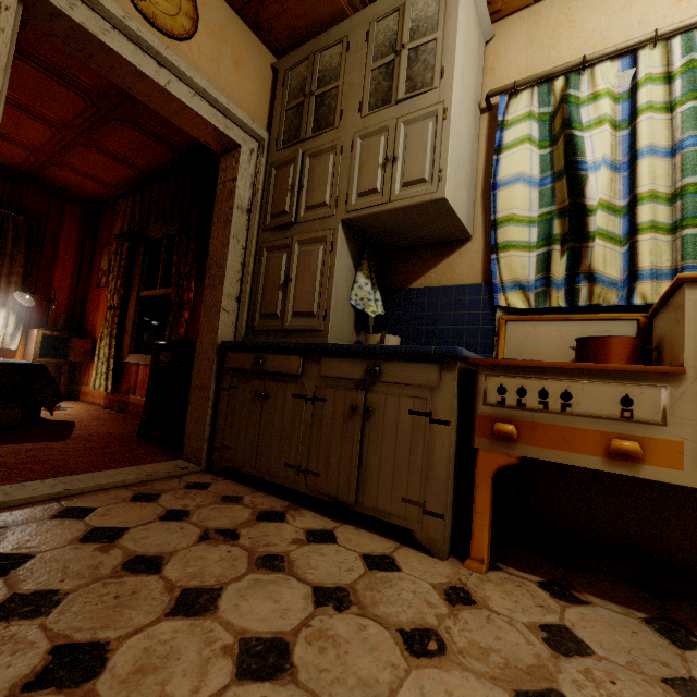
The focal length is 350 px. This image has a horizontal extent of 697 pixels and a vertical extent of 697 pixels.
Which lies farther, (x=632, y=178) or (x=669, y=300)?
(x=632, y=178)

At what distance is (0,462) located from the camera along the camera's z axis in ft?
6.45

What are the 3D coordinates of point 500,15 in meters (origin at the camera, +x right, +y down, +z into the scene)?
(0.92, -2.02, 2.12)

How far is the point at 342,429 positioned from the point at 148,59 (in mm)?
2145

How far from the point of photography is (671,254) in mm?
1524

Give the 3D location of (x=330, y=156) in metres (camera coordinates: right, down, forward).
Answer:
(-0.11, -1.15, 2.09)

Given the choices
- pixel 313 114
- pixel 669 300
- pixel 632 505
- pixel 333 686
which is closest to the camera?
pixel 333 686

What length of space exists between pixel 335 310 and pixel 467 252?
2.84 ft

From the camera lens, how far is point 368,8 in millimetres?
2055

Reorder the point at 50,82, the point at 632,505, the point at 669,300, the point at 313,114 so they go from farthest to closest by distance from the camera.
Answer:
the point at 50,82, the point at 313,114, the point at 632,505, the point at 669,300

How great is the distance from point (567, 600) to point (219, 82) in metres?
3.08

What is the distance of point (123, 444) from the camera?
8.58 ft

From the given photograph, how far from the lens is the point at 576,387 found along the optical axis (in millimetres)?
1156

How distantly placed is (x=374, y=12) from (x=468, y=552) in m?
2.88

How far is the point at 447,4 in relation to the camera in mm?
1781

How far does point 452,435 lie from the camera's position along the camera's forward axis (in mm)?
1358

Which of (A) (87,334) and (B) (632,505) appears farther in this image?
(A) (87,334)

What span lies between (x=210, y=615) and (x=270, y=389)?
1114 millimetres

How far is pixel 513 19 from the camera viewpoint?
6.88ft

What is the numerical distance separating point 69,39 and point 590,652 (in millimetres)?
3078

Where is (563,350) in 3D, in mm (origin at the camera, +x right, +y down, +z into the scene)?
(1050, 8, 1701)

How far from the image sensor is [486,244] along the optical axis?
79.6 inches

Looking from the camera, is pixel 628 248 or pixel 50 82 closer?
pixel 628 248
